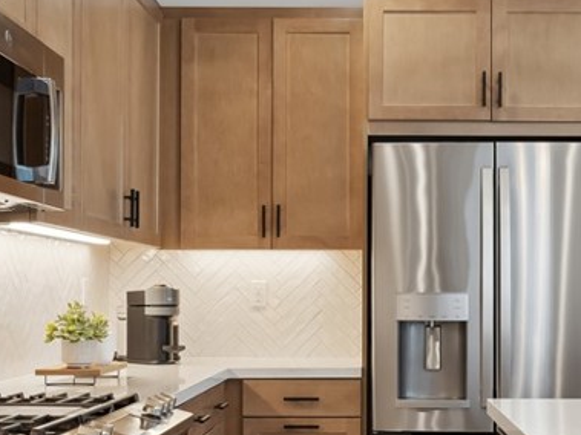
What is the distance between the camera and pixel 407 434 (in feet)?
11.0

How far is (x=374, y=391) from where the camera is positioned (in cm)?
338

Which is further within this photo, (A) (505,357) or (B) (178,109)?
(B) (178,109)

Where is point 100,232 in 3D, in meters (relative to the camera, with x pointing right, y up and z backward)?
(-0.63, -0.05, -3.08)

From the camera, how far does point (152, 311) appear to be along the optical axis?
12.2 ft

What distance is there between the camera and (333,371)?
3533 millimetres

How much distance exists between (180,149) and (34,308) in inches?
39.0

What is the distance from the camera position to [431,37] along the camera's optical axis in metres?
3.56

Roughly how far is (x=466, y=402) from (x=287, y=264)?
1.15m

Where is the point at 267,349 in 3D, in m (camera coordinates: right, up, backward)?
(-0.10, -0.61, -4.11)

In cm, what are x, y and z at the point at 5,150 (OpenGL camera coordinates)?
(-66, 15, -218)

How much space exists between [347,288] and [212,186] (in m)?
0.77

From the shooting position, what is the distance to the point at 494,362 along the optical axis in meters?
3.32

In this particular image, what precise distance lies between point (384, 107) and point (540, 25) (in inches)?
27.1

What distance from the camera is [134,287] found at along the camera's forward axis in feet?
13.6

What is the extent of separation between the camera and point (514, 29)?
354cm

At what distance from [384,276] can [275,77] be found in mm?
1045

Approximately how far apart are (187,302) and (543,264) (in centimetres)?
166

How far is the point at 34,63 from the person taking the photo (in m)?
2.40
